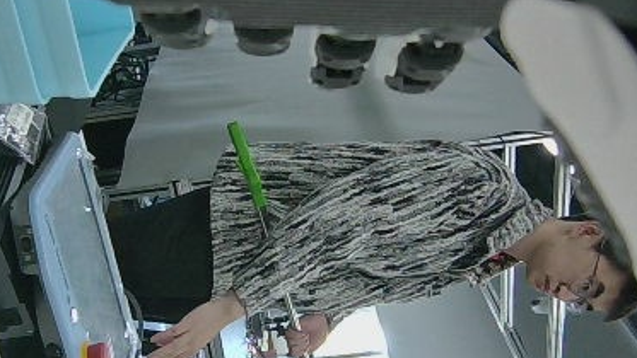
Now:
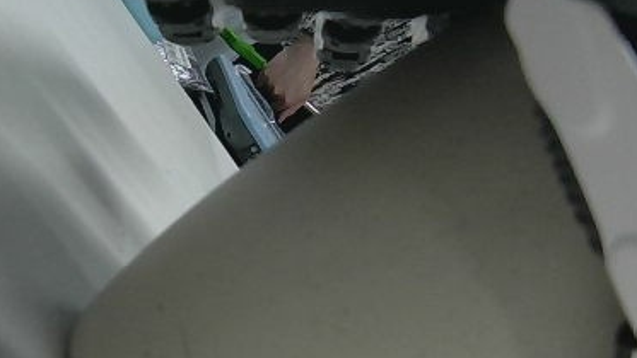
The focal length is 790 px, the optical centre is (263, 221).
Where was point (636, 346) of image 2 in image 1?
on the gripper
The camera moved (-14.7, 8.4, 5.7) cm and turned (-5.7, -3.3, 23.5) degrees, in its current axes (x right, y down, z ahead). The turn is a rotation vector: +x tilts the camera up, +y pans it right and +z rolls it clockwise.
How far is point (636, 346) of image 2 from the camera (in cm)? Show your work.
Match in image 1: it moves with the camera, so can't triangulate
Depth ≈ 9.1 cm
